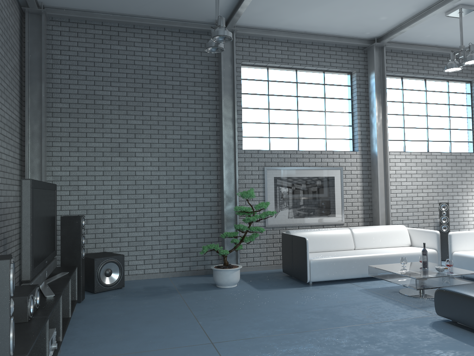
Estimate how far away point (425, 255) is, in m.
5.122
